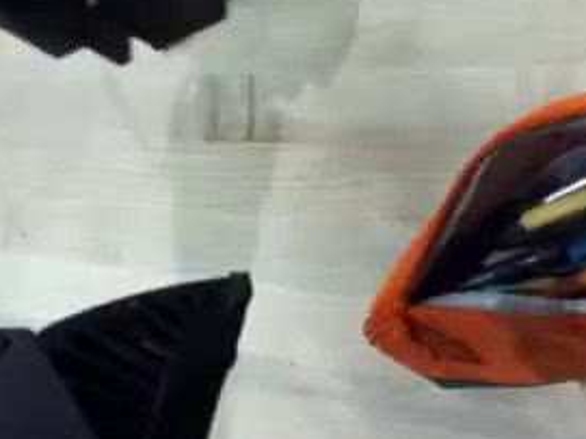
Where along the depth axis is the spot at (256, 213), counting from the camera in cm? Reply in plain English. -> The distance from the camera to the spot at (256, 213) is 52.5 cm.
How far is the spot at (150, 271) from where the picture was taken in cm? Reply in plain English. -> In camera coordinates, the spot at (150, 271) has a depth of 57.5 cm.
what depth is the spot at (435, 72) at
Give it in cm. Reply in plain English. -> The range from the camera to the spot at (435, 72) is 45.5 cm.
